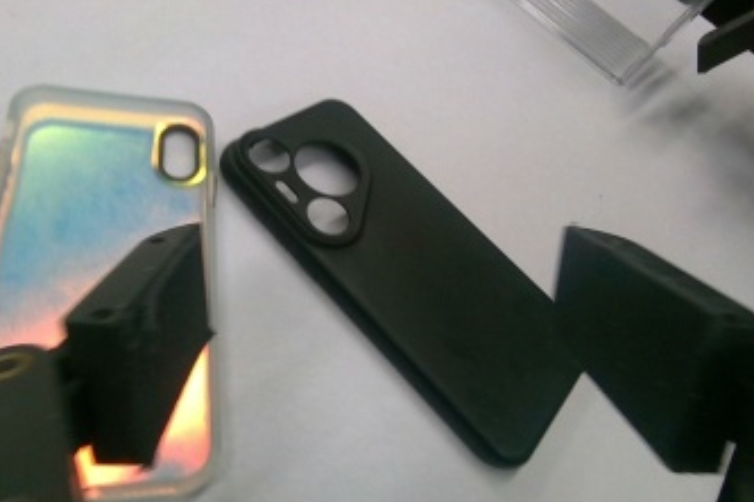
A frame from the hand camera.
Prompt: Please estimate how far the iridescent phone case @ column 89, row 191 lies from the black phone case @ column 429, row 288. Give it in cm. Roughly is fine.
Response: 13 cm.

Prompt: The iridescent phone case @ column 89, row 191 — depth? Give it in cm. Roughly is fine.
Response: 18 cm.

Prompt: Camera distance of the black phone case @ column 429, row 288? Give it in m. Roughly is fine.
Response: 0.19 m.

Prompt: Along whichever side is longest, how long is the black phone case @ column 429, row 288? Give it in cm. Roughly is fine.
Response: 16 cm.

